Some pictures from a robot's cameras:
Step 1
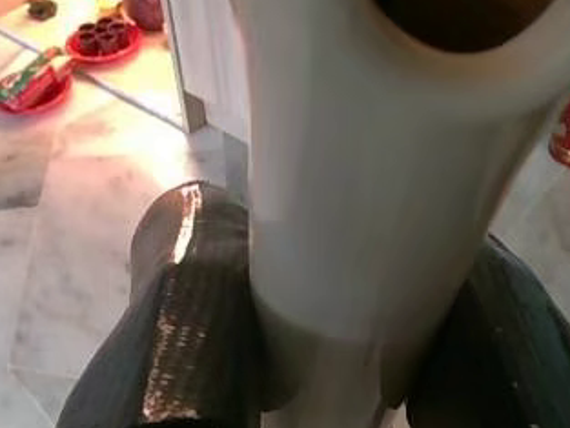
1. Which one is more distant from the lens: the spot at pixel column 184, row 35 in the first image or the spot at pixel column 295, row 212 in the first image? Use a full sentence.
The spot at pixel column 184, row 35 in the first image is further.
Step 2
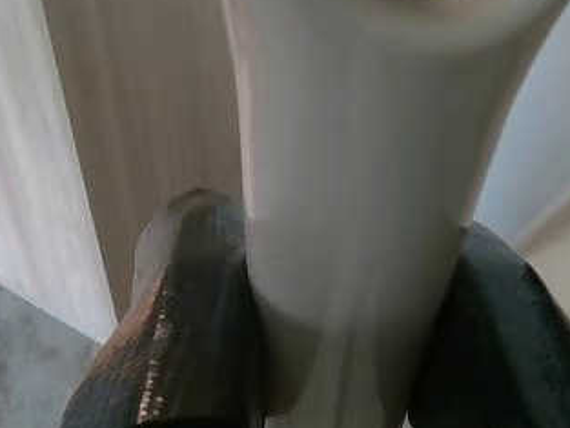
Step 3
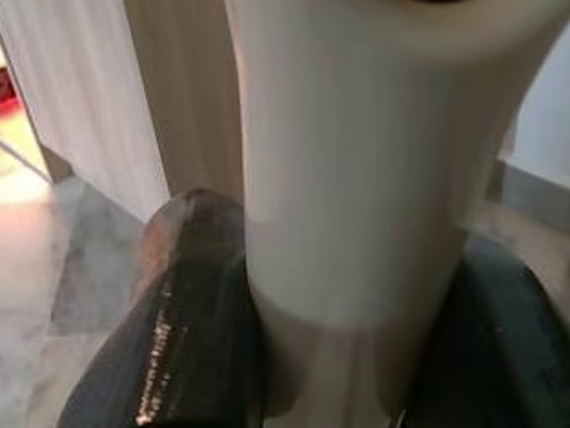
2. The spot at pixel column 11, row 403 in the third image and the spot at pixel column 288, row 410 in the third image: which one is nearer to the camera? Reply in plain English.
The spot at pixel column 288, row 410 in the third image, it seems.
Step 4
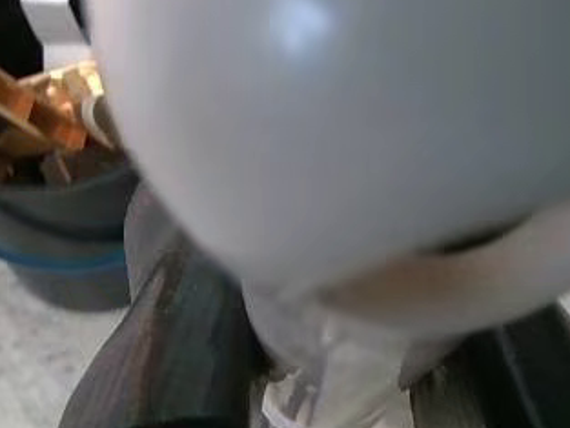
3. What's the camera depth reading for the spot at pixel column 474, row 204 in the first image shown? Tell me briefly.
I'd say 0.061 m.
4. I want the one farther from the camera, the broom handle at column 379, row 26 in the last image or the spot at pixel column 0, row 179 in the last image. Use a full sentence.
The spot at pixel column 0, row 179 in the last image sits farther back.
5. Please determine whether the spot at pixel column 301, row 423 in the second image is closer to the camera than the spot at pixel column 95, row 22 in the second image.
Yes.
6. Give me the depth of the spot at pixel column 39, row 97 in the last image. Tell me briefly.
About 0.748 m.
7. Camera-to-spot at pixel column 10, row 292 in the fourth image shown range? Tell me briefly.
The depth is 0.870 m.
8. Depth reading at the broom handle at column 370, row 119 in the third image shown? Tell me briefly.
Depth: 0.057 m.
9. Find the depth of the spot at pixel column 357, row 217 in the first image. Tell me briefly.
I'd say 0.060 m.
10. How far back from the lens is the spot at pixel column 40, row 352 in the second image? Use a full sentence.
The spot at pixel column 40, row 352 in the second image sits about 1.138 m away.
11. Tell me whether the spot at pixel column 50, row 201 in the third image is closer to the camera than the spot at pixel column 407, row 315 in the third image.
No.
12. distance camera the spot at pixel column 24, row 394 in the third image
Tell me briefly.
The depth is 1.029 m.
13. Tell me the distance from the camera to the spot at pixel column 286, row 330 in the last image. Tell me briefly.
I'd estimate 0.075 m.
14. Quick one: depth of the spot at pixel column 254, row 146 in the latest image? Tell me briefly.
Roughly 0.065 m.
